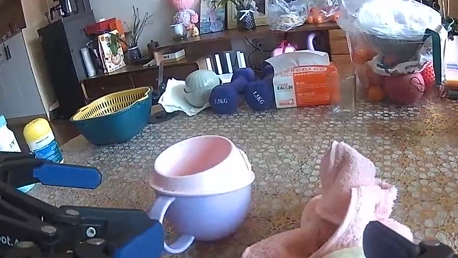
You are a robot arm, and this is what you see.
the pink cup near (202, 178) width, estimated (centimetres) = 10.5
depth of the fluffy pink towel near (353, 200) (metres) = 0.245
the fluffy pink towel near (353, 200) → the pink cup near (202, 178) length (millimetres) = 132
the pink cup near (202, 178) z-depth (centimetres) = 28.6
